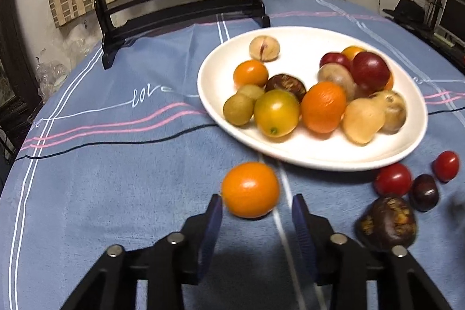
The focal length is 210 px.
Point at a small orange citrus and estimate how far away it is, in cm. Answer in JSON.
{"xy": [250, 190], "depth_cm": 12.1}
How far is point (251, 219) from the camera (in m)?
0.141
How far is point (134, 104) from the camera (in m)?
0.223
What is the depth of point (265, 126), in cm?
16.1
